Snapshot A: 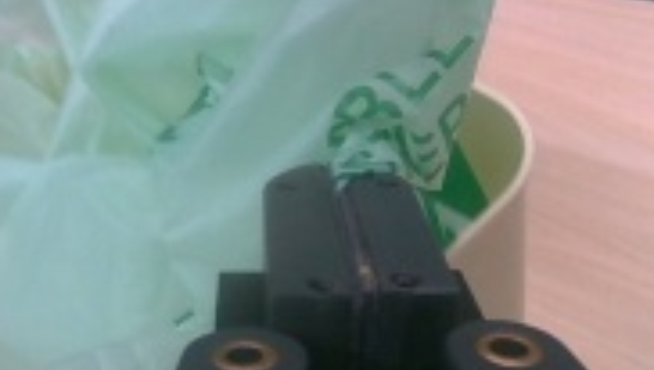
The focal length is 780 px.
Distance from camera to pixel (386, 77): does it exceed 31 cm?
No

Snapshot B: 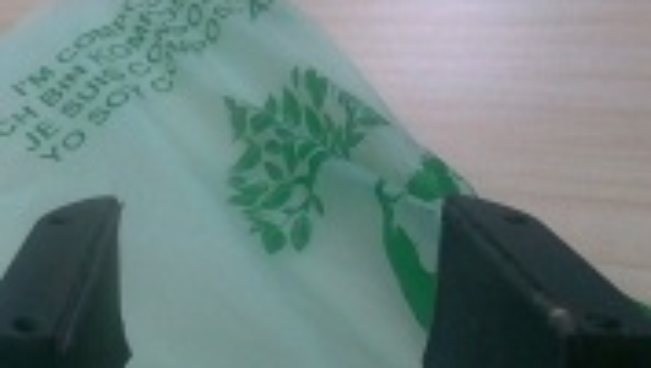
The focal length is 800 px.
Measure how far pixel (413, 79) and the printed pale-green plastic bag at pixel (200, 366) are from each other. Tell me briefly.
That's roughly 11.0 cm.

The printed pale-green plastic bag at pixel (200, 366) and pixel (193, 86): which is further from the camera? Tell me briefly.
It's pixel (193, 86).

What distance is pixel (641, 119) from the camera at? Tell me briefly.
It's 22.3 cm away.

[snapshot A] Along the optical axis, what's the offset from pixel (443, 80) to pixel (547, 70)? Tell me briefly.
27.6 cm farther.

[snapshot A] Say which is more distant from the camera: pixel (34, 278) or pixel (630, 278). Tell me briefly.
Looks like pixel (630, 278).

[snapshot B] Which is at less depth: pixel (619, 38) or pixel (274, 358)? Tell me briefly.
pixel (274, 358)

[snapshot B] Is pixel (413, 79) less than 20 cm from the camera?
No

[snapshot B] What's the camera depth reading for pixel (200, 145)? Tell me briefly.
22.9 cm.

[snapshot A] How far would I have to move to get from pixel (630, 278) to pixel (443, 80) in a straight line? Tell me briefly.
About 21.4 cm apart.

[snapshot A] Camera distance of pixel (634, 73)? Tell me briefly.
Roughly 40.0 cm from the viewpoint.

